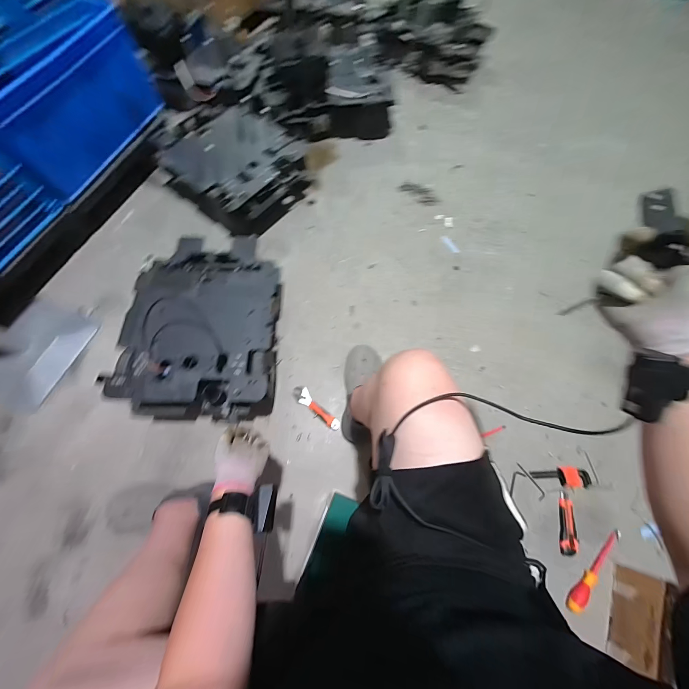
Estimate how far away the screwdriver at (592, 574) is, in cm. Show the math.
Opposite edges: (615, 530), (573, 613)
Physical span across the view: about 25.1 cm
Apparent span = sqrt((615 - 573)^2 + (613 - 530)^2) = 93 px
Focal length: about 290 px
Depth = focal length * physical span / apparent span = 290 * 25.1 / 93 = 78.3 cm
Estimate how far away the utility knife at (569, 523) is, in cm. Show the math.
Opposite edges: (565, 492), (569, 556)
Physical span across the view: about 18.5 cm
Apparent span = sqrt((569 - 565)^2 + (556 - 492)^2) = 64 px
Depth = focal length * physical span / apparent span = 290 * 18.5 / 64 = 83.8 cm
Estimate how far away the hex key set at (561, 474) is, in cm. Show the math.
Opposite edges: (531, 471), (590, 485)
Physical span across the view: about 18.5 cm
Apparent span = sqrt((590 - 531)^2 + (485 - 471)^2) = 61 px
Depth = focal length * physical span / apparent span = 290 * 18.5 / 61 = 88.0 cm
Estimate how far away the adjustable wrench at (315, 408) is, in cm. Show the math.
Opposite edges: (294, 388), (337, 430)
Physical span across the view: about 19.0 cm
Apparent span = sqrt((337 - 294)^2 + (430 - 388)^2) = 60 px
Depth = focal length * physical span / apparent span = 290 * 19.0 / 60 = 91.8 cm
